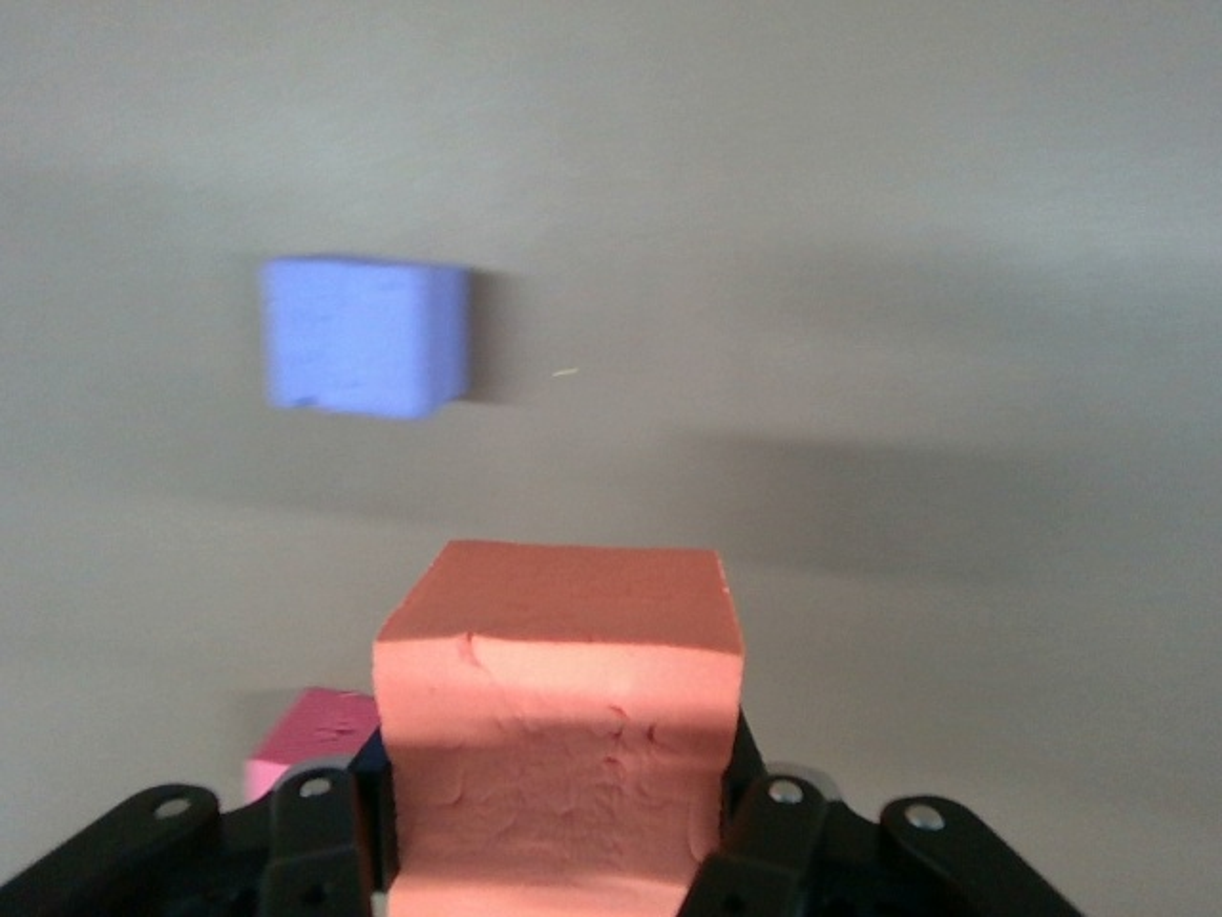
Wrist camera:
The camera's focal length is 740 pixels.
Pushing the purple-blue cube @ (367, 335) to the small soft orange block @ (558, 686) moves it, in depth from the camera, closer
Horizontal move in the image needed to bring the purple-blue cube @ (367, 335) to the small soft orange block @ (558, 686): right.
The purple-blue cube @ (367, 335) is the target; the vertical direction the small soft orange block @ (558, 686) needs to travel in the image is up.
